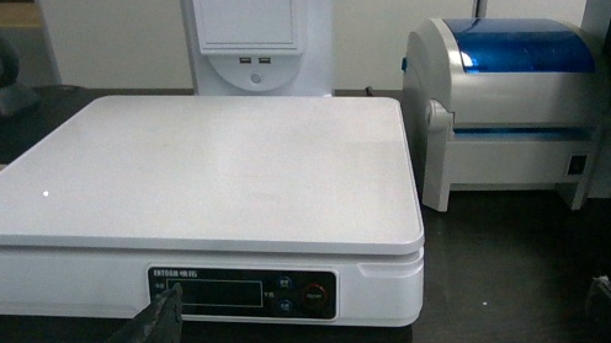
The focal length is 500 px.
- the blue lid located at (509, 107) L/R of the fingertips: right
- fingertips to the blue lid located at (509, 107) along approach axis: 36.9 centimeters
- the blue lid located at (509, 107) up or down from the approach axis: down
